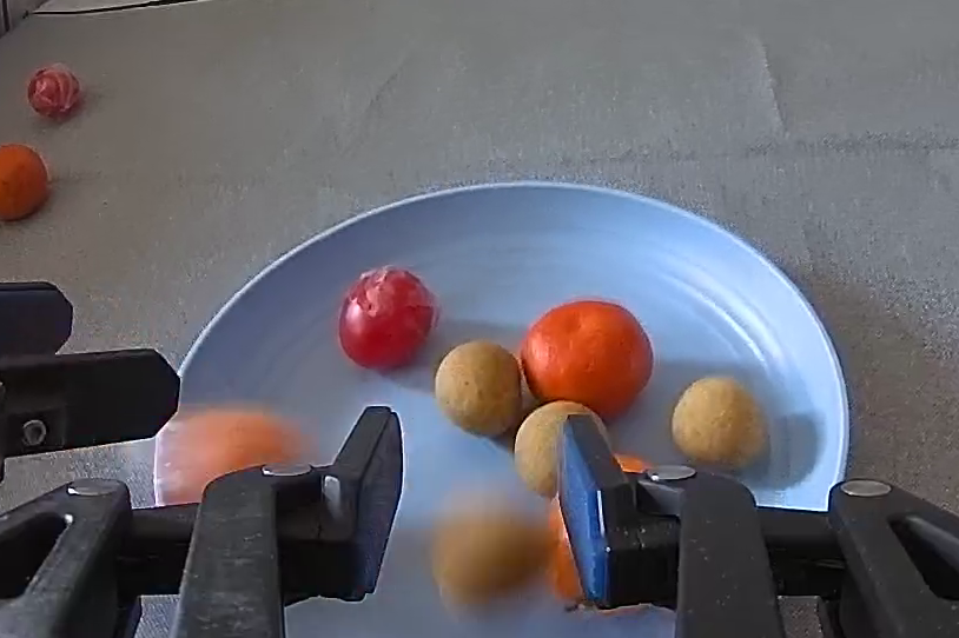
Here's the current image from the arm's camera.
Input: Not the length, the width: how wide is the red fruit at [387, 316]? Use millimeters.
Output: The width across the red fruit at [387, 316] works out to 29 millimeters.
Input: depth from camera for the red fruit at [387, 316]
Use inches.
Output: The range from the camera to the red fruit at [387, 316] is 11.0 inches.
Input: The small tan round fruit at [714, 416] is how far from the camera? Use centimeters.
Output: The range from the camera to the small tan round fruit at [714, 416] is 23.0 centimeters.
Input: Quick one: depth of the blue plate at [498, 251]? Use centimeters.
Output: Seen from the camera, the blue plate at [498, 251] lies at a depth of 31.5 centimeters.
